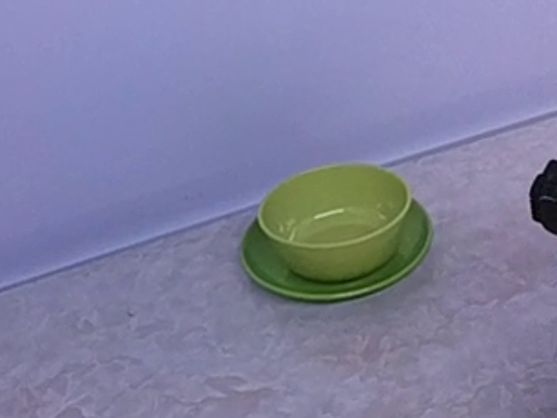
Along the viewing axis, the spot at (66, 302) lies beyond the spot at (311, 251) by 90 mm.
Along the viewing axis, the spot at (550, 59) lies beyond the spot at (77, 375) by 215 mm.
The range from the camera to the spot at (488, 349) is 388 mm.
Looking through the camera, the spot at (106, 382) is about 428 mm away.
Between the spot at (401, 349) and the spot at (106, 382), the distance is 205 mm.
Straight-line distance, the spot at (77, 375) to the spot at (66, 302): 98 mm.
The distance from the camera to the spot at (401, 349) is 404 mm.
